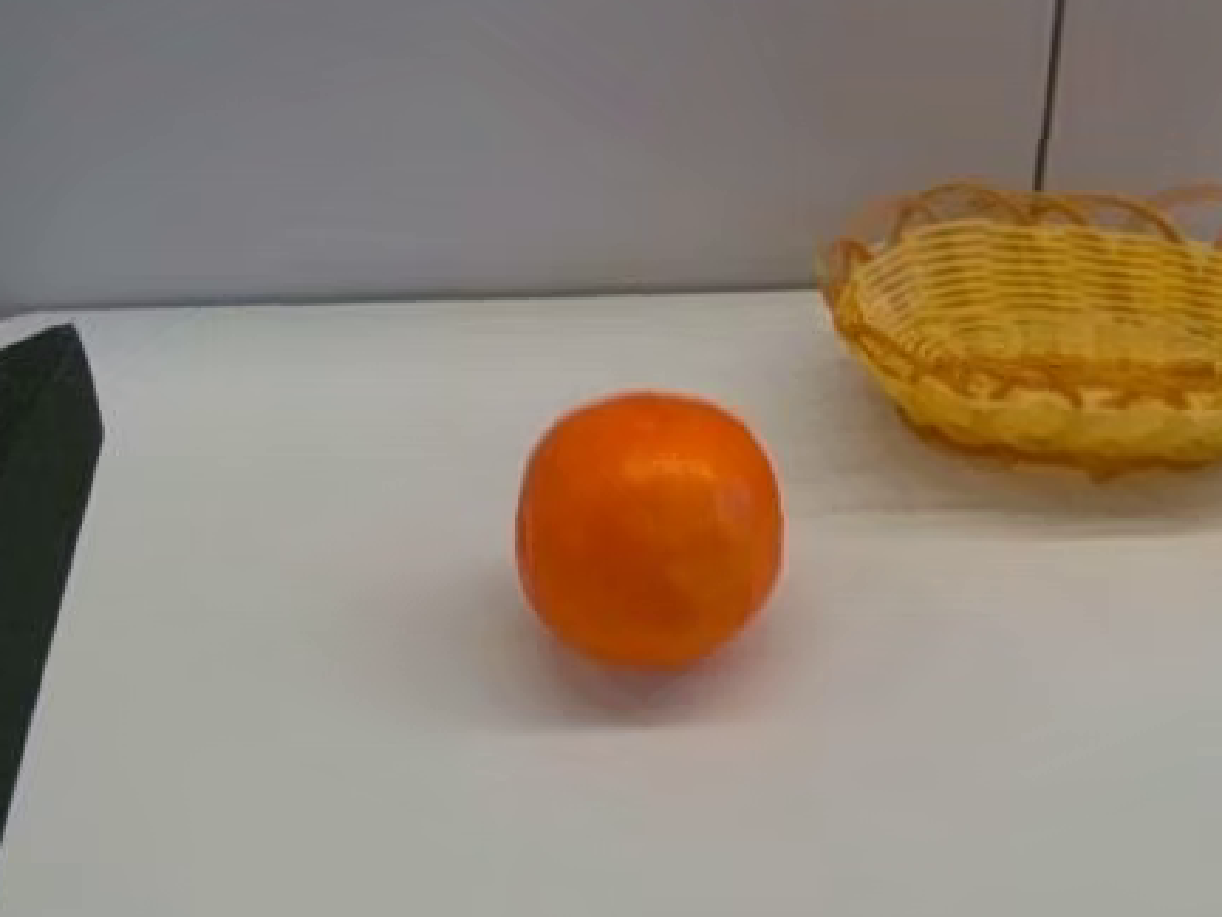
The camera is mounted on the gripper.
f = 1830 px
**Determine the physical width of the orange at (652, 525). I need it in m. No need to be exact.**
Roughly 0.07m.

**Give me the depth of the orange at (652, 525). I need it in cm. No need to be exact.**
Somewhere near 49cm.

